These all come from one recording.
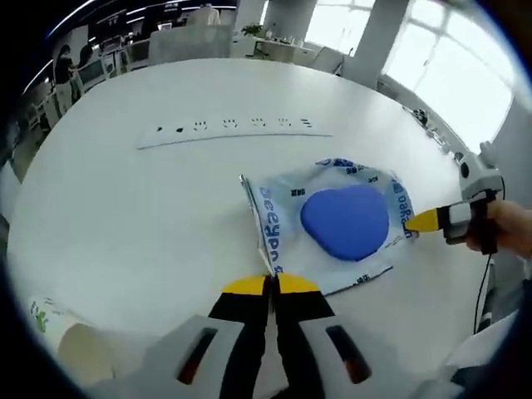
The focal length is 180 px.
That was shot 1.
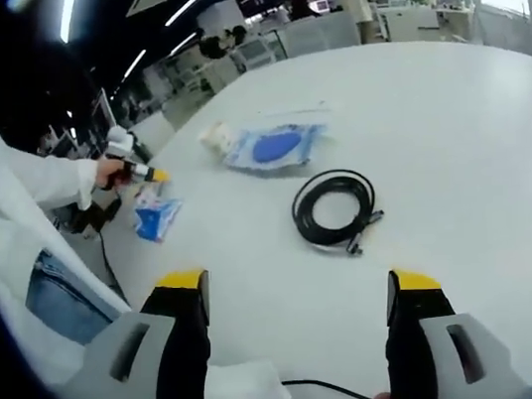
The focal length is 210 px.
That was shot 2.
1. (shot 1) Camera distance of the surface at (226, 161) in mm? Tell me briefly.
The surface at (226, 161) sits 182 millimetres from the camera.
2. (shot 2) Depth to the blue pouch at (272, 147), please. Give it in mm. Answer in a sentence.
The depth at the blue pouch at (272, 147) is 391 millimetres.
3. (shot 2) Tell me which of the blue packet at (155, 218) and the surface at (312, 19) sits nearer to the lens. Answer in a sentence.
Weighing the blue packet at (155, 218) against the surface at (312, 19) for camera distance, the nearer is the blue packet at (155, 218).
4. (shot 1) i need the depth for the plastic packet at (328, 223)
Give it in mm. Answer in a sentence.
From where the picture was taken, the plastic packet at (328, 223) is about 143 millimetres away.
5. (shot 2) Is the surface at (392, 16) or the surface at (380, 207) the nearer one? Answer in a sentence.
Depth-wise, of the surface at (392, 16) and the surface at (380, 207), the nearer is the surface at (380, 207).
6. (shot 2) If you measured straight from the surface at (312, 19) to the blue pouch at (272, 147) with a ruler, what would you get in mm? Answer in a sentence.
The distance separating the surface at (312, 19) and the blue pouch at (272, 147) is roughly 1040 millimetres.
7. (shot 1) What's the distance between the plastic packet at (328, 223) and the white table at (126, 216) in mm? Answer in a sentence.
Taking depth into account, the plastic packet at (328, 223) and the white table at (126, 216) are 184 millimetres apart.
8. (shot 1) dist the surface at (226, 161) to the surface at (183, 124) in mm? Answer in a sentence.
A string stretched from the surface at (226, 161) to the surface at (183, 124) would measure 103 millimetres.
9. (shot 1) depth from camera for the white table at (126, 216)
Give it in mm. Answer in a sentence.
The photo places the white table at (126, 216) at a depth of 119 millimetres.
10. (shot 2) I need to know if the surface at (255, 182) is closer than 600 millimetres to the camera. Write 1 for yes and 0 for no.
1
